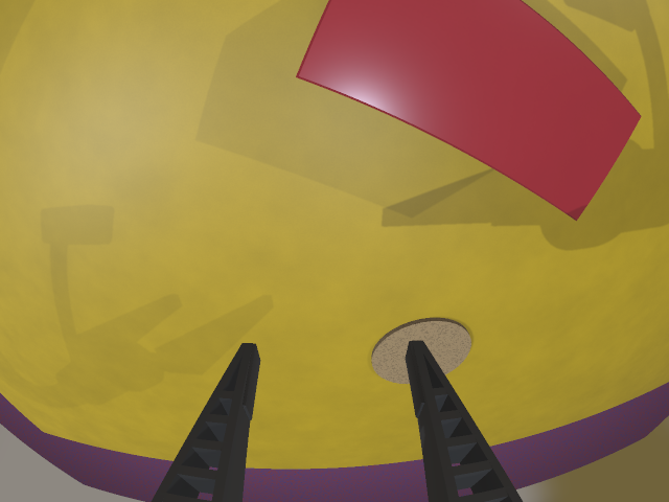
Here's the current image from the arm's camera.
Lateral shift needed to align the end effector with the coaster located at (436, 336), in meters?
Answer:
right 0.085 m
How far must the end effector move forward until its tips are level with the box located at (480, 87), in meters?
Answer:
approx. 0.020 m
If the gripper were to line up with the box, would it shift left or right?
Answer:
right
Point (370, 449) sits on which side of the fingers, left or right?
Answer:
right
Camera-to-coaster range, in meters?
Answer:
approx. 0.267 m
